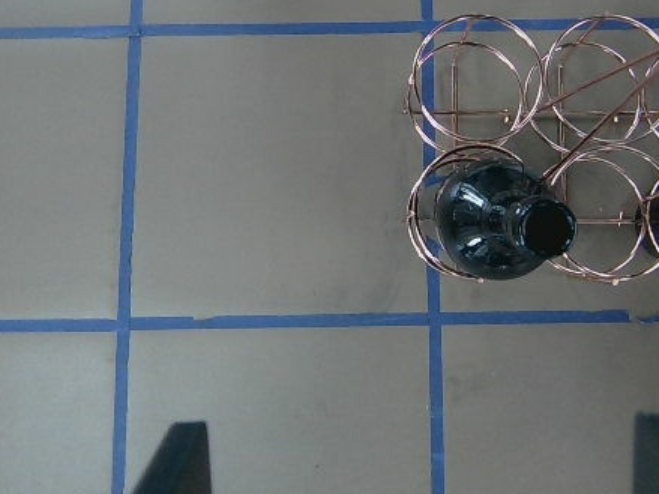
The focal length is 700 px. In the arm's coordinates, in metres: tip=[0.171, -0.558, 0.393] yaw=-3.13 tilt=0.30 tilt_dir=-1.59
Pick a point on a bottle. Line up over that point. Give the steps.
Bottle: pixel (514, 201)
Going straight down, the gripper lands at: (380, 344)
Error right in the image ≈ 0.061 m
Error up in the image ≈ 0.076 m
Image right, in the arm's axes = (cos(yaw), sin(yaw)) = (cos(-3.13), sin(-3.13)) = (-1.000, -0.012)
Image up, in the arm's axes = (-sin(yaw), cos(yaw)) = (0.012, -1.000)
Move = error right × image right + error up × image up = 0.061 × (-1.000, -0.012) + 0.076 × (0.012, -1.000) = (-0.060, -0.077) m
Goal = tip + move = (0.171, -0.558) + (-0.060, -0.077) = (0.111, -0.635) m
Length of the move = √((-0.060)² + (-0.077)²) = 0.098 m
Lined up already (within 0.02 m)? 0.098 ≥ 0.02, so no
